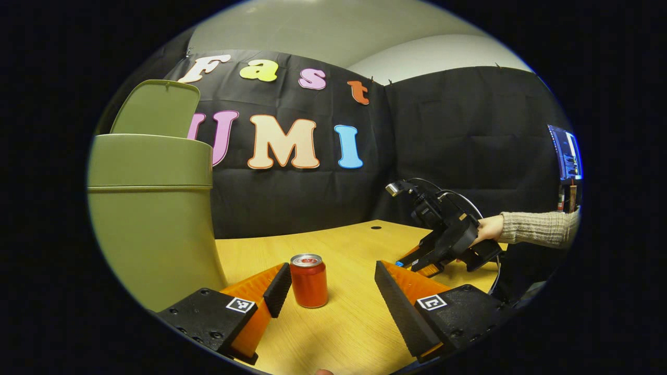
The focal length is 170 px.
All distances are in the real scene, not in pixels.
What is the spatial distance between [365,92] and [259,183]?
1.02 meters

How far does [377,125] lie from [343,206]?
2.198 feet

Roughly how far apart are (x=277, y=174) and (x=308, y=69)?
0.81 meters

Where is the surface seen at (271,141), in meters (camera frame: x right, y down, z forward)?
(-0.272, -0.253, 0.677)

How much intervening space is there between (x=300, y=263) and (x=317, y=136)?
2.338 ft

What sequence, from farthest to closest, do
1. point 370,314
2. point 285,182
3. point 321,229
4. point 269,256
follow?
1. point 321,229
2. point 285,182
3. point 269,256
4. point 370,314

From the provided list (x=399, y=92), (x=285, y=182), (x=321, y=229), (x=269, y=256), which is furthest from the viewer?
(x=399, y=92)

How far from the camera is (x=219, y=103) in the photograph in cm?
53.2

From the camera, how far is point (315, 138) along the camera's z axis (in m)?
0.79

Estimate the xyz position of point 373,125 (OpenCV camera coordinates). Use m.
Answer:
(0.272, -0.503, 1.012)

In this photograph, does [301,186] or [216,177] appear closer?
[216,177]

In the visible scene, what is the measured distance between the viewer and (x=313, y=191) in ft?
2.56

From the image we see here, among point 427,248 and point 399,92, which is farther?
point 399,92

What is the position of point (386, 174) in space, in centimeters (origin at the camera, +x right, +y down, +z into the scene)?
(35.1, -12.7, 103.2)

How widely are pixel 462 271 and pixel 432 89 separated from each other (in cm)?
127.6

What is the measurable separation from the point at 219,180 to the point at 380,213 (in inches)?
35.49

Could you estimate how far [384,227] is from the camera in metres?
0.82

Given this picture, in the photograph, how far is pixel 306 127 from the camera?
767 millimetres

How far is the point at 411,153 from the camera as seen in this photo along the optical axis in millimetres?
928

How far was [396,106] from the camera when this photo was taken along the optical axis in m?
0.99

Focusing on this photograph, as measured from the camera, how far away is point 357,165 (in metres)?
0.92

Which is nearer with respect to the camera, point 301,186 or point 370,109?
point 301,186

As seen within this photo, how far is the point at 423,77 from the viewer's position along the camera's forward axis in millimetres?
865
